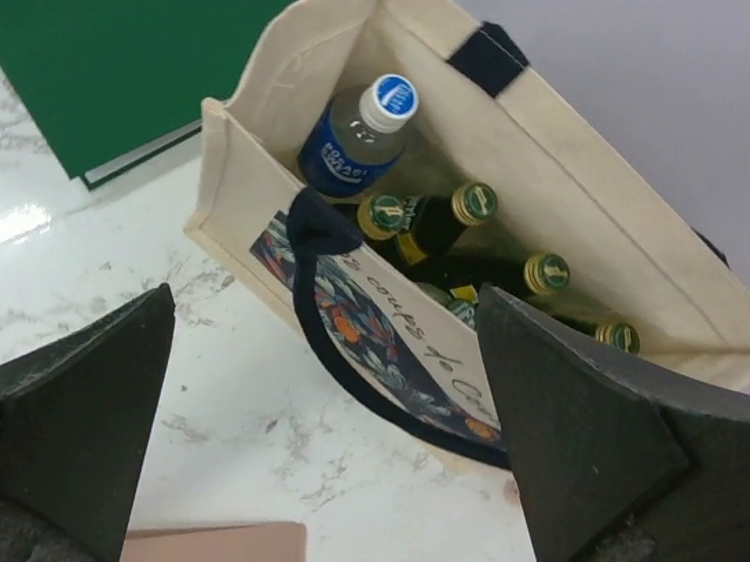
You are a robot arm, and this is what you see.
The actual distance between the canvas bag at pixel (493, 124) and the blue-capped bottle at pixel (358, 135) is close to 3.3 inches.
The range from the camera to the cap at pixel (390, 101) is 12.6 inches.
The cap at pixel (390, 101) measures 1.4 inches across.
